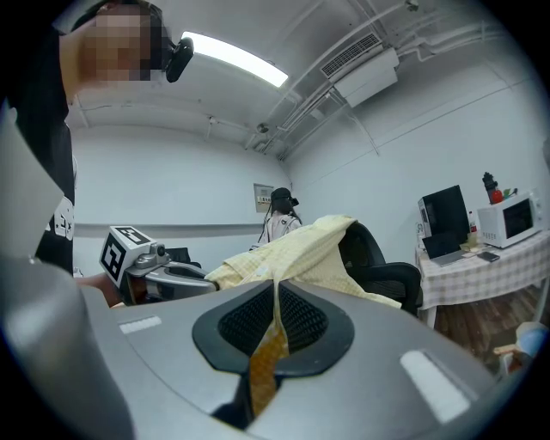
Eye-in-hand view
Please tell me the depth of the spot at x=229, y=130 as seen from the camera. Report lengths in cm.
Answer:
204.6 cm
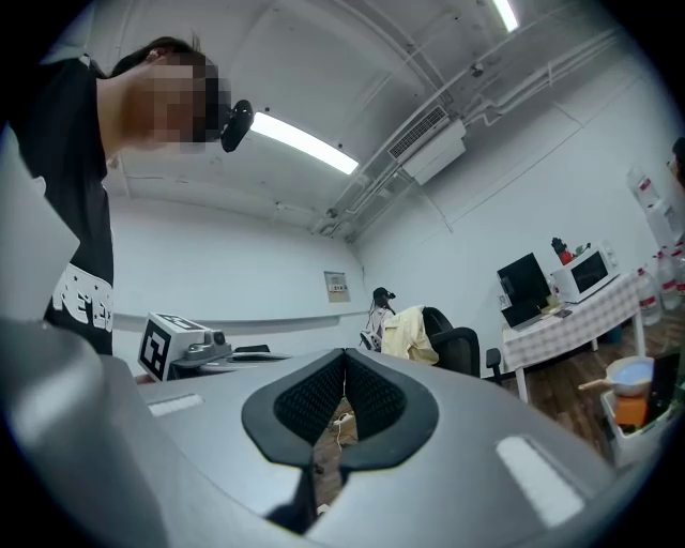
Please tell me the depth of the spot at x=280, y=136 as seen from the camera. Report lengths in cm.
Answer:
125.7 cm
